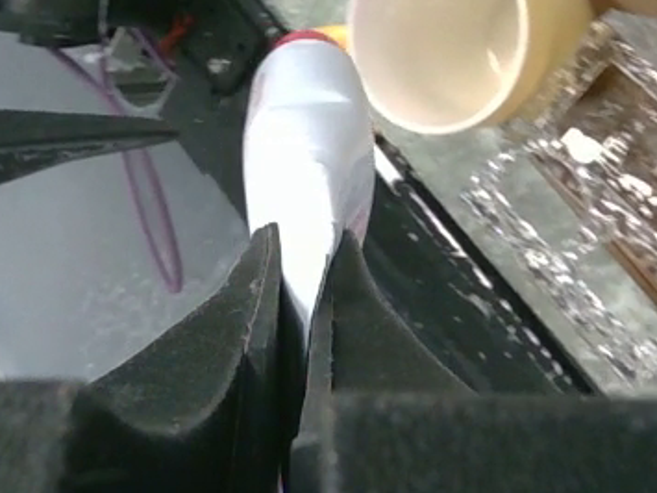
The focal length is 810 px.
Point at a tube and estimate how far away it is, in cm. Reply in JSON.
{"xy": [309, 164], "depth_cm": 15.4}
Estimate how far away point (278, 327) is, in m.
0.094
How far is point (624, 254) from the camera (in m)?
0.296
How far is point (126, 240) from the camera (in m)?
0.649
